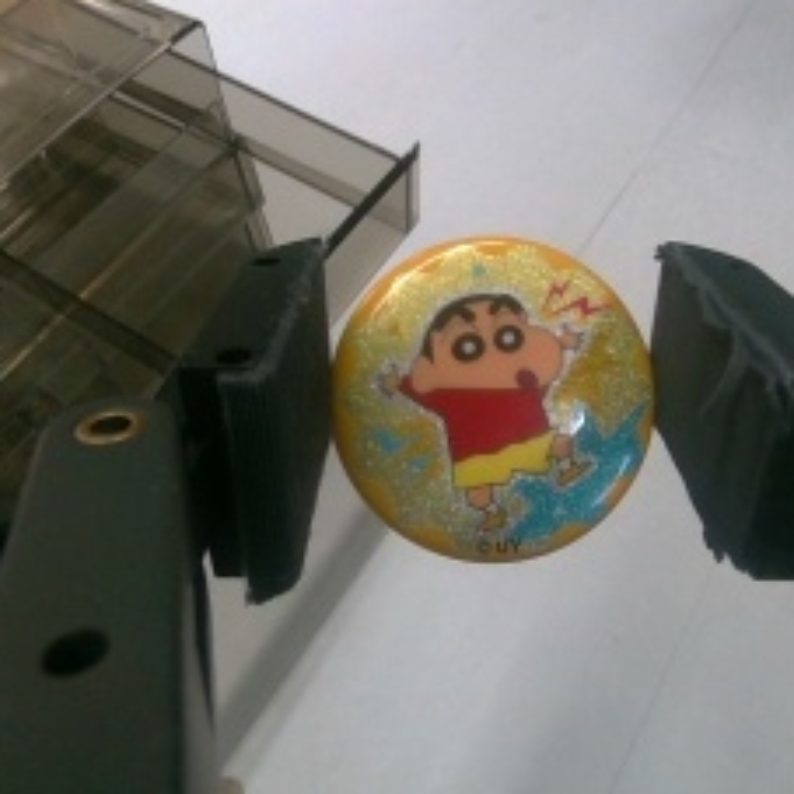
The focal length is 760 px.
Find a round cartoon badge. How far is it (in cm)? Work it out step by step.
Pixel: (494, 365)
Edges: (493, 239), (493, 561)
Size in pixels = 561 - 239 = 322 px
Real size ~ 4.0 cm
Depth = focal length * real size / size in pixels = 760 * 4.0 / 322 = 9.4 cm
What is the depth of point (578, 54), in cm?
36.3
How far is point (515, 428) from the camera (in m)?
0.09
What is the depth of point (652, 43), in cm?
36.8
